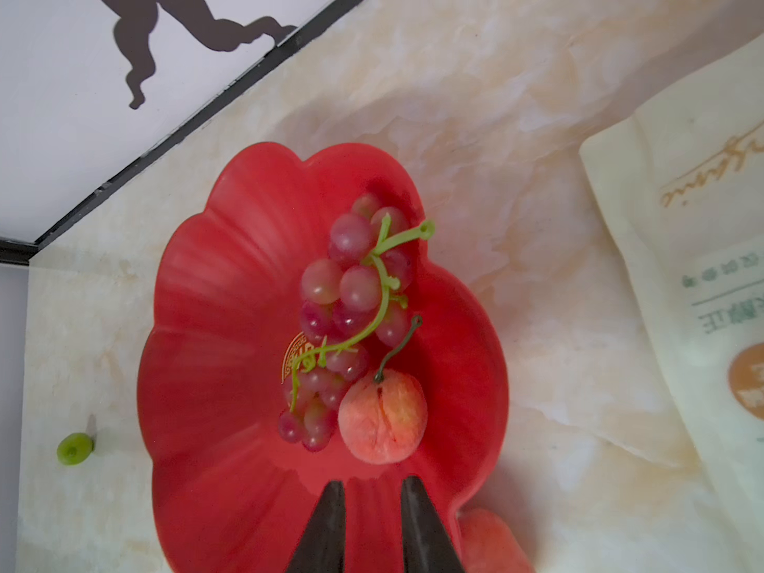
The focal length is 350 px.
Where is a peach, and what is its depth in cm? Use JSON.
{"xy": [383, 418], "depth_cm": 15.3}
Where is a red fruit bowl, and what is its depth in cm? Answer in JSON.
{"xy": [189, 378], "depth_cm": 26.5}
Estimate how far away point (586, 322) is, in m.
0.150
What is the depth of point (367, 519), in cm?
18.8
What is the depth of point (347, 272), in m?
0.140
